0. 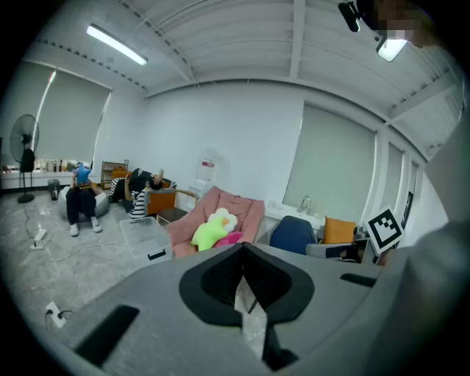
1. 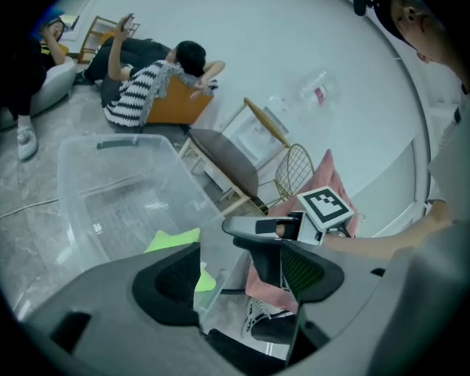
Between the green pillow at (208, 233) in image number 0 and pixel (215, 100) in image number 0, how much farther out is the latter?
about 0.87 metres
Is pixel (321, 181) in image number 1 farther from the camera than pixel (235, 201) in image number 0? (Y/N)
N
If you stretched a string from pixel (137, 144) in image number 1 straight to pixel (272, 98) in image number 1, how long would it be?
about 0.84 metres
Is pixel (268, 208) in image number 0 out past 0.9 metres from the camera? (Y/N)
Y
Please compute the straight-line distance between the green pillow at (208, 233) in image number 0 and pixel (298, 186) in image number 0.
about 1.38 metres
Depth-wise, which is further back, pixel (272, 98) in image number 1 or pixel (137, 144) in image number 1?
pixel (272, 98) in image number 1
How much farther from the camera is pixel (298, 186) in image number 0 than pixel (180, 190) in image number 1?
1.02 metres
